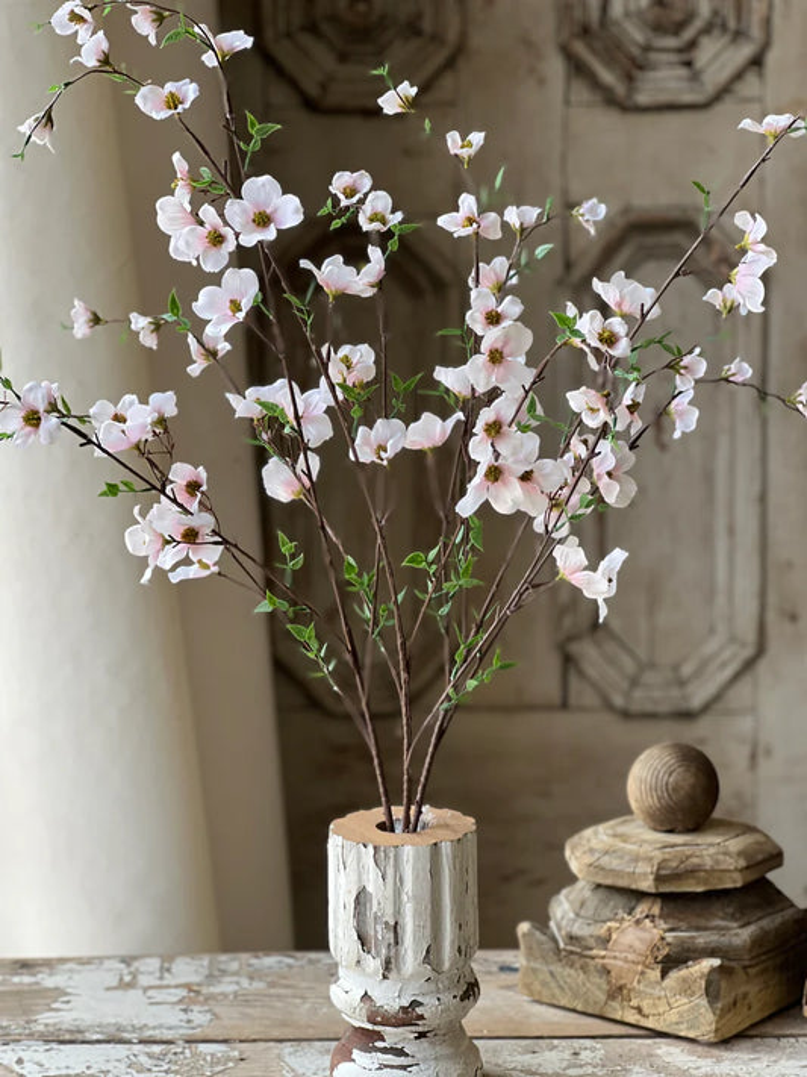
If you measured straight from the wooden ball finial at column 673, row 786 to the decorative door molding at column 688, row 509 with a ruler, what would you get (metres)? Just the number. 0.477
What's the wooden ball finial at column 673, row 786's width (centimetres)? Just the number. 6.8
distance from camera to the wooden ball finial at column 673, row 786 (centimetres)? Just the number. 149.0
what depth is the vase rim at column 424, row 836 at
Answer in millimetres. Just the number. 1324
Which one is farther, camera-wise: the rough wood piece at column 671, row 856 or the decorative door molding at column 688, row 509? decorative door molding
